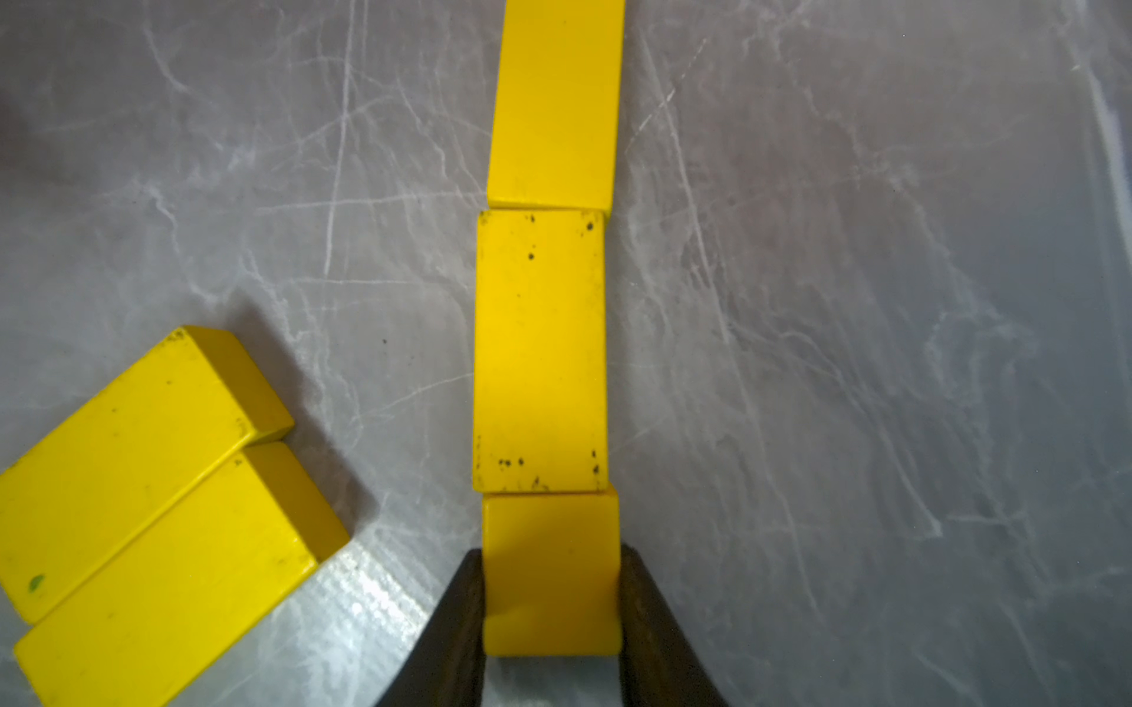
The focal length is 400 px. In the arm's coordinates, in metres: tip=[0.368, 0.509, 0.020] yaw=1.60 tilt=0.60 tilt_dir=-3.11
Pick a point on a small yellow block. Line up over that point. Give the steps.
Small yellow block: pixel (552, 539)
Where the gripper would land: (556, 571)
Offset right in the image ≈ -0.001 m
Offset up in the image ≈ 0.009 m
Image right, in the arm's axes = (cos(yaw), sin(yaw)) = (cos(1.60), sin(1.60)) = (-0.029, 1.000)
Image up, in the arm's axes = (-sin(yaw), cos(yaw)) = (-1.000, -0.029)
Move = offset right · image right + offset up · image up = -0.001 · (-0.029, 1.000) + 0.009 · (-1.000, -0.029) = (-0.009, -0.001) m
Target = tip + move = (0.368, 0.509) + (-0.009, -0.001) = (0.359, 0.508) m
Length of the move = √((-0.009)² + (-0.001)²) = 0.009 m
Lined up before the move (within 0.02 m)? 0.009 < 0.02, so yes
